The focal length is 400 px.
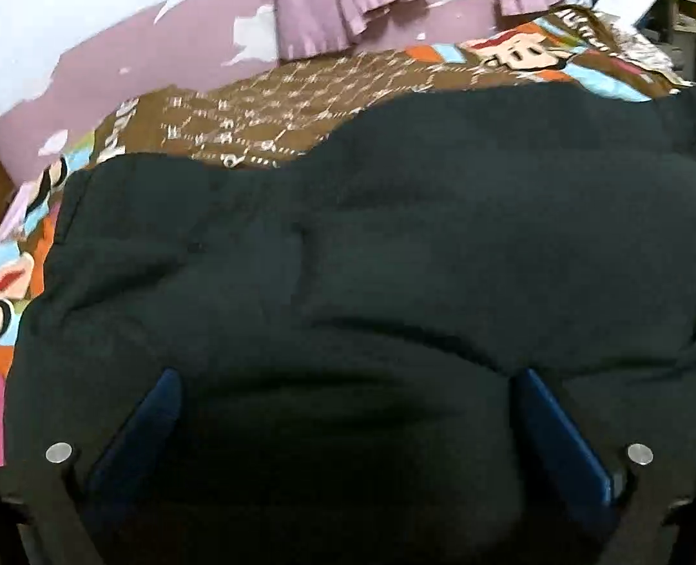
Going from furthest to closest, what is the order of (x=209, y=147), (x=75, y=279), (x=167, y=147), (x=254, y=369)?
(x=167, y=147) > (x=209, y=147) > (x=75, y=279) > (x=254, y=369)

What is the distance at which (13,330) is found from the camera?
1.224 ft

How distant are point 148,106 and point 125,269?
2.563 feet

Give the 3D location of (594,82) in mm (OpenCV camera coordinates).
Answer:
(592, -463, 716)

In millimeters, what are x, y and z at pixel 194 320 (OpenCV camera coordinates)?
(-54, 14, 132)

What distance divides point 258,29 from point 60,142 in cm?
70.6

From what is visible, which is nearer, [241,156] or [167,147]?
[241,156]

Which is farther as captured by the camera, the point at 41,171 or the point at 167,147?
the point at 41,171

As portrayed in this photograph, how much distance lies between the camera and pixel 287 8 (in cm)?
88.9

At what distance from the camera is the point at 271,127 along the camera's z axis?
536 mm

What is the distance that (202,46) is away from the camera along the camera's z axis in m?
0.920

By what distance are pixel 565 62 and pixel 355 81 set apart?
59.8cm

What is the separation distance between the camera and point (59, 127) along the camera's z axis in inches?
35.41

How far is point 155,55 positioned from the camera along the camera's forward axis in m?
0.890

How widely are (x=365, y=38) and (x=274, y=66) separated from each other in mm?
289

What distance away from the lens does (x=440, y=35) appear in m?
1.082

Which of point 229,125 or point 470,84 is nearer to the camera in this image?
point 470,84

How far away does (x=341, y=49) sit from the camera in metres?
0.994

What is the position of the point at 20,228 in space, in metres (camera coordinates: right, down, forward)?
(-0.716, -0.103, 0.639)

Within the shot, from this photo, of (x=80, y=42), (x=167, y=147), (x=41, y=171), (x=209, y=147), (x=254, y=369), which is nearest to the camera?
(x=254, y=369)

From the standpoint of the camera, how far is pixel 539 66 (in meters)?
0.819

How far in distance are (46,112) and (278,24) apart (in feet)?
2.500

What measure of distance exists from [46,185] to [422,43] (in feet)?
3.809
